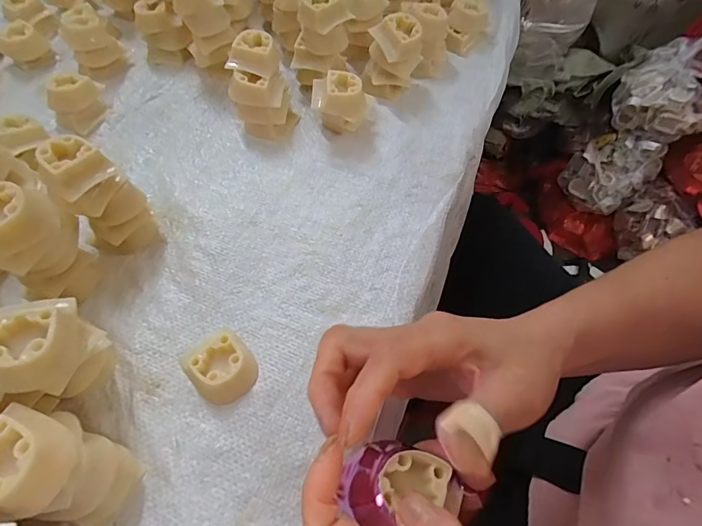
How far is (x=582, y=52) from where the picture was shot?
1.098 metres

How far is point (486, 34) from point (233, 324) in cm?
40.3

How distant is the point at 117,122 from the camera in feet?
1.292

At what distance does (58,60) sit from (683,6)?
1.418 m

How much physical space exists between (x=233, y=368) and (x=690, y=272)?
285 mm

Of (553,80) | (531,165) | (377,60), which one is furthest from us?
(531,165)

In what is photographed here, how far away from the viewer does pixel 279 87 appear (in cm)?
36.4

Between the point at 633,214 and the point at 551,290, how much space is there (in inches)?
10.92

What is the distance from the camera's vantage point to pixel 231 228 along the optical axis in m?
0.330

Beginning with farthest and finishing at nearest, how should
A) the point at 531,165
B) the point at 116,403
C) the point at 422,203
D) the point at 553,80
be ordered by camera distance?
the point at 531,165 > the point at 553,80 > the point at 422,203 > the point at 116,403

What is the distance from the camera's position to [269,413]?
0.259 meters

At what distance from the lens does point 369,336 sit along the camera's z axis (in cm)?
21.0

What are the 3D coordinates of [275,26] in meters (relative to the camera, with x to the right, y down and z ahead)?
(-0.076, -0.238, 0.425)

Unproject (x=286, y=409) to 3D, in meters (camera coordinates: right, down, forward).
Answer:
(-0.040, 0.090, 0.260)

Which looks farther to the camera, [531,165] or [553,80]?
[531,165]

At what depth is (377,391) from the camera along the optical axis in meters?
0.172

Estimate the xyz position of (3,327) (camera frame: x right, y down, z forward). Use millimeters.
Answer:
(-167, 31, 203)

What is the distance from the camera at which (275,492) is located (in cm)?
23.7

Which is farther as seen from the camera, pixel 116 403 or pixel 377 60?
pixel 377 60

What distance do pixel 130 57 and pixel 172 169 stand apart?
0.576ft

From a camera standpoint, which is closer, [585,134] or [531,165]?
[585,134]

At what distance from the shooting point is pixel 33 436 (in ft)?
0.595

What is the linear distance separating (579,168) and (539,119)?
18.6 centimetres
